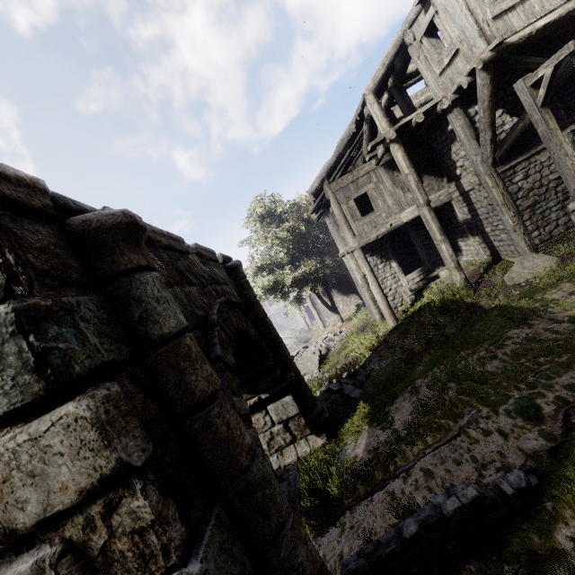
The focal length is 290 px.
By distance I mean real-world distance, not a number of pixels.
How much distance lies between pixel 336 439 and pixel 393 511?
10.1 feet

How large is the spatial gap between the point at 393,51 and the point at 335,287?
912 inches

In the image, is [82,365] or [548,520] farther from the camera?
[548,520]

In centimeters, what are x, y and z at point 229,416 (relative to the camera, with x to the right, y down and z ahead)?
(-51, 114, 255)

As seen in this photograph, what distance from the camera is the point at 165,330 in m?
2.42

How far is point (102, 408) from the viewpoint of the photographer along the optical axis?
171 centimetres

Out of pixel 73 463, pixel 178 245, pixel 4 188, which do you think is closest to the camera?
pixel 73 463

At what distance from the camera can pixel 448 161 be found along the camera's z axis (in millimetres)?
11516

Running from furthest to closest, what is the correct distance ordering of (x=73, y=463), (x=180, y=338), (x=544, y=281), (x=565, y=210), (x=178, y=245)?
1. (x=565, y=210)
2. (x=544, y=281)
3. (x=178, y=245)
4. (x=180, y=338)
5. (x=73, y=463)

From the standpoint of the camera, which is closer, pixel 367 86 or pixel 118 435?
pixel 118 435

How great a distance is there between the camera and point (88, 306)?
2057 millimetres

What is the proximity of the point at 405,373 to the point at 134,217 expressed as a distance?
8.40 metres

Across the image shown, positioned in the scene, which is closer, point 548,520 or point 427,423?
point 548,520

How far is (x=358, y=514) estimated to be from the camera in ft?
15.6

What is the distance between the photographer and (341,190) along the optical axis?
13.1 m

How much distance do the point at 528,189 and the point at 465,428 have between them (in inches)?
359

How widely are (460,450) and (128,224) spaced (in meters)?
5.45

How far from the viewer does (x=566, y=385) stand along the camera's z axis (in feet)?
13.8

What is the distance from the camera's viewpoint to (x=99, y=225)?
2301 mm

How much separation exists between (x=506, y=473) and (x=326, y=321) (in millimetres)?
28149

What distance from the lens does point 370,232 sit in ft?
42.9

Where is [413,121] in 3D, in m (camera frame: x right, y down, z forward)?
(4.38, -5.75, 9.97)

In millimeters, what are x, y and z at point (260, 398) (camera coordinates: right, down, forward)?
(-680, 2754, 7137)
